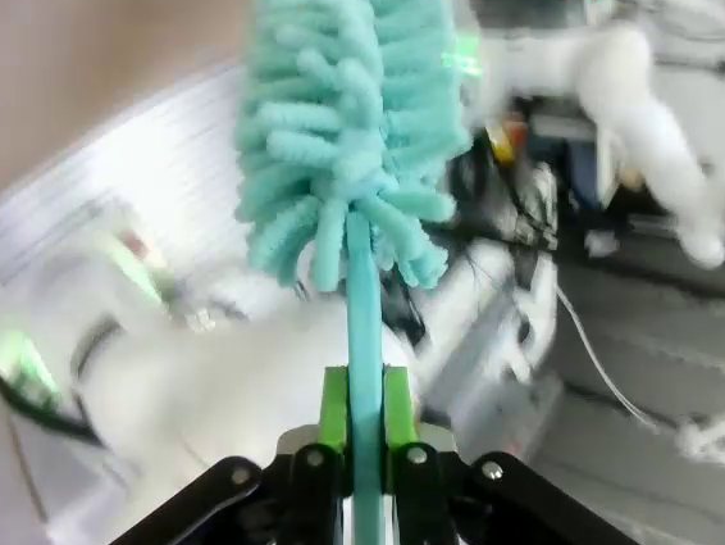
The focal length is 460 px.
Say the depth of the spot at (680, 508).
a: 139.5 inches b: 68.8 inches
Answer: b: 68.8 inches
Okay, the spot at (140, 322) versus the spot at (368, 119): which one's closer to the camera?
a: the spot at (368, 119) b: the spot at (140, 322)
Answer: a: the spot at (368, 119)
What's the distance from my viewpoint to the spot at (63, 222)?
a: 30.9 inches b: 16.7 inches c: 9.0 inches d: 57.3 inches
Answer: b: 16.7 inches
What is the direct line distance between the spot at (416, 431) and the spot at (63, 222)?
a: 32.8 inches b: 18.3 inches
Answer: b: 18.3 inches
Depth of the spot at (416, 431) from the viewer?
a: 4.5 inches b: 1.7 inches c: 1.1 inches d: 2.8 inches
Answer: a: 4.5 inches
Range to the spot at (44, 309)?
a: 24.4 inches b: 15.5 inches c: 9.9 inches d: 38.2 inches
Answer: b: 15.5 inches
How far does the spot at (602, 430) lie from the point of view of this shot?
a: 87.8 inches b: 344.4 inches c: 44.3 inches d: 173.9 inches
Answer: a: 87.8 inches
